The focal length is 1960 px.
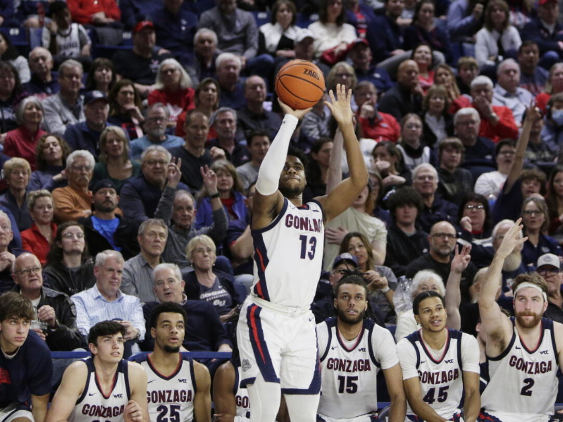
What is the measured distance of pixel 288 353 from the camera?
37.8ft

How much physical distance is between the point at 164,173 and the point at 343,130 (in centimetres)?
778

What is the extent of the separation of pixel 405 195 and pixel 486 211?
126 centimetres

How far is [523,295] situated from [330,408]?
1.70 meters

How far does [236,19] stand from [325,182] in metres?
6.59

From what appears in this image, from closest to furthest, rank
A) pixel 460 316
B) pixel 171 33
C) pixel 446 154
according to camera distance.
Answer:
pixel 460 316 → pixel 446 154 → pixel 171 33

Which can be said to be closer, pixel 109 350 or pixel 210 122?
pixel 109 350

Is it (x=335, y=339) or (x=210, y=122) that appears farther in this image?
(x=210, y=122)

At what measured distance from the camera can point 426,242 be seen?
20.0 meters

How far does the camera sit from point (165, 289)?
15932 mm

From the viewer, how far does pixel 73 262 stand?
56.3 feet

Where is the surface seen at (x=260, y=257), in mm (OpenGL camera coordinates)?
(-121, -273, -11524)

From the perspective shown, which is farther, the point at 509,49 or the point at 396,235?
the point at 509,49

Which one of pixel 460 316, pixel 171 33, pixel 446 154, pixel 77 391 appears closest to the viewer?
pixel 77 391

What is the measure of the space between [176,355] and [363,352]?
143 centimetres

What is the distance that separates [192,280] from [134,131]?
5.74m

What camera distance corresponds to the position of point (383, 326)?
1664 cm

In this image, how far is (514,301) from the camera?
15.2 meters

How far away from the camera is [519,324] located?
15.1 meters

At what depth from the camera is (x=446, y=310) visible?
52.5ft

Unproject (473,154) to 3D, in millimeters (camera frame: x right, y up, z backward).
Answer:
(2370, 703, -24245)

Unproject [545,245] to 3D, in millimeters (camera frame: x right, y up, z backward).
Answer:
(2715, -356, -20167)

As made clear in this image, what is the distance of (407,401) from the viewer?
585 inches
